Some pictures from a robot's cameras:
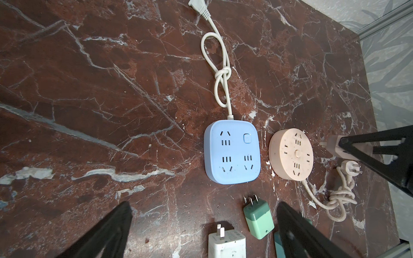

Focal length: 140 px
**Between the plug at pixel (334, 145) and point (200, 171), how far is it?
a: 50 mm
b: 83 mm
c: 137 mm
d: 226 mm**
d

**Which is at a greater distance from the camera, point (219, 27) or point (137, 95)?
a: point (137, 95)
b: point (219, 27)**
b

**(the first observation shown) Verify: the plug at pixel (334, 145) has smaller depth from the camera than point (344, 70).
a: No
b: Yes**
b

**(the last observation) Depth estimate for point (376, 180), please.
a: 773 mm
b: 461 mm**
b

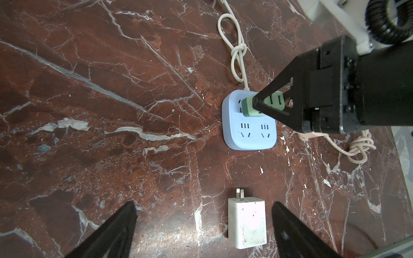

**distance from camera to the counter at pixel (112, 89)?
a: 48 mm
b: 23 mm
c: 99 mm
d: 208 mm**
d

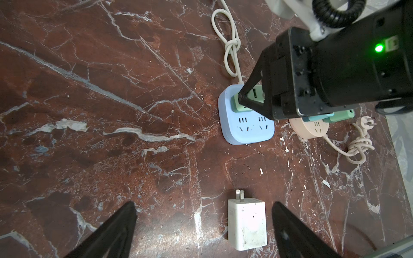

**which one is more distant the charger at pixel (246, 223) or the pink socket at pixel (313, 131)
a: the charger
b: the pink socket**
b

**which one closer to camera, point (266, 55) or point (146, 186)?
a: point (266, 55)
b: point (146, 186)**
a

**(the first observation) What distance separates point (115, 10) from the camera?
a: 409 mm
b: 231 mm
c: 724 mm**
b

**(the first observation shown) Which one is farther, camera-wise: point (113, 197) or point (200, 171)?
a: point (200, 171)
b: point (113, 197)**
a

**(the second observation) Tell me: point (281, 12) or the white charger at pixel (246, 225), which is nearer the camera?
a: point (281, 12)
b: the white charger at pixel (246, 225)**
b

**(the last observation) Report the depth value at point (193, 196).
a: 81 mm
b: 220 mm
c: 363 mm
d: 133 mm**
b

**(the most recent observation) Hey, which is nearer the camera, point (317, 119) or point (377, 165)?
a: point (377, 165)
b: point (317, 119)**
b

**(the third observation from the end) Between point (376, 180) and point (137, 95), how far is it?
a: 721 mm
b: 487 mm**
a

